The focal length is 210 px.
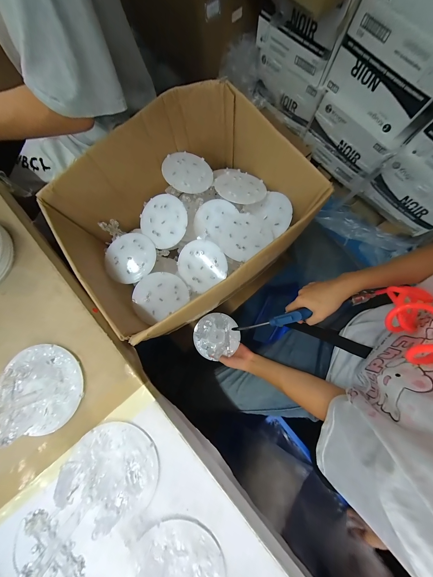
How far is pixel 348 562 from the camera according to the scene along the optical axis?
1.671ft

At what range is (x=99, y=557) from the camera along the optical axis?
1.228ft

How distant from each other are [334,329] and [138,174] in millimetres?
632

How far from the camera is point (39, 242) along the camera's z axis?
382 millimetres

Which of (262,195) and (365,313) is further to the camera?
(262,195)

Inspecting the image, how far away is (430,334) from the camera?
0.969ft

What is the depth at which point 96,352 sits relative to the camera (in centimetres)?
34.3

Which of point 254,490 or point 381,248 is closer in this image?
point 254,490

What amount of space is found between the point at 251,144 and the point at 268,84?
3.054 feet

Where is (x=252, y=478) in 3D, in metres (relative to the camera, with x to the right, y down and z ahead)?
(0.092, 0.481, 0.535)

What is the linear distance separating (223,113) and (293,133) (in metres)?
0.894

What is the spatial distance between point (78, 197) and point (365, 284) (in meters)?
0.604

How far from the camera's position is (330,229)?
1164 mm

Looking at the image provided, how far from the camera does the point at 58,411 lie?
0.322m

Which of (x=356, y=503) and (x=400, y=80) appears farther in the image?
(x=400, y=80)

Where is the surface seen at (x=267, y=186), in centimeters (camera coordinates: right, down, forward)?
(13.2, -26.6, 54.4)

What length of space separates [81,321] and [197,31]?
1.609m

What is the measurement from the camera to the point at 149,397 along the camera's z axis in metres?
0.331

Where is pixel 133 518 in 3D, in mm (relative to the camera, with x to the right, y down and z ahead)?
(-118, 329, 303)

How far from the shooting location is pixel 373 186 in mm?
989

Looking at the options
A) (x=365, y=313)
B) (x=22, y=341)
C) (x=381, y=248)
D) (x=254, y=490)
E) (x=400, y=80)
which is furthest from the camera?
(x=381, y=248)

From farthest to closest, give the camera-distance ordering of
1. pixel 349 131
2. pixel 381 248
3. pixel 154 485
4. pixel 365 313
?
1. pixel 381 248
2. pixel 349 131
3. pixel 365 313
4. pixel 154 485

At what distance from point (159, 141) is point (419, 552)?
72.4 centimetres
